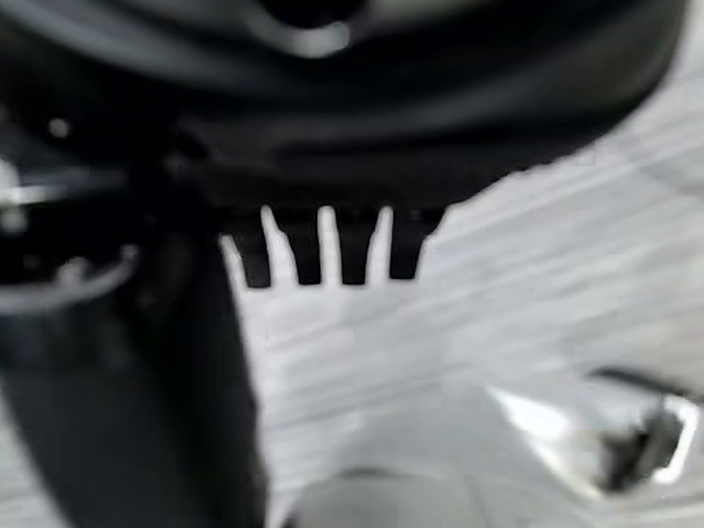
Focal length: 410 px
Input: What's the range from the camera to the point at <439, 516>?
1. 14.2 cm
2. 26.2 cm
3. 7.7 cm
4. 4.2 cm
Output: 1
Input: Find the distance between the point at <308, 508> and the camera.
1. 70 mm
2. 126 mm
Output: 2
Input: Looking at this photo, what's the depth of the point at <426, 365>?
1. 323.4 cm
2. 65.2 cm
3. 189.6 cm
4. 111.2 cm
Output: 2
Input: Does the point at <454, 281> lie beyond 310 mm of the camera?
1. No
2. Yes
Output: 2
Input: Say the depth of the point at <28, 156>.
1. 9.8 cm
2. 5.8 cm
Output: 2
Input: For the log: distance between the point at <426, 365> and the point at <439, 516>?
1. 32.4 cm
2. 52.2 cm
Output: 2
